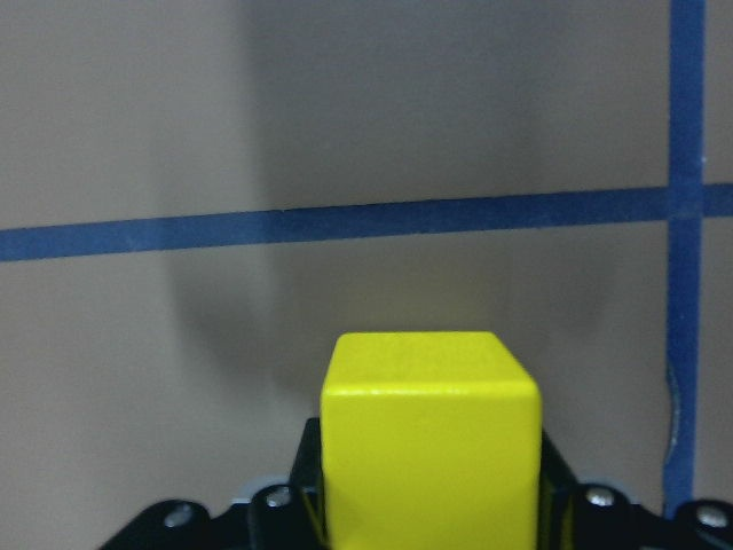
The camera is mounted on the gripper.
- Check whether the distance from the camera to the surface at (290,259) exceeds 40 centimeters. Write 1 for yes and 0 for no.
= 0
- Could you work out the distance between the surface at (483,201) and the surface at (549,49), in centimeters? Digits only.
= 4.8
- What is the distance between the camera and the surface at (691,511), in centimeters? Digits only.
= 10.4
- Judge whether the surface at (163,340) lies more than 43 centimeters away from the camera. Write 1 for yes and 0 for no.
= 0
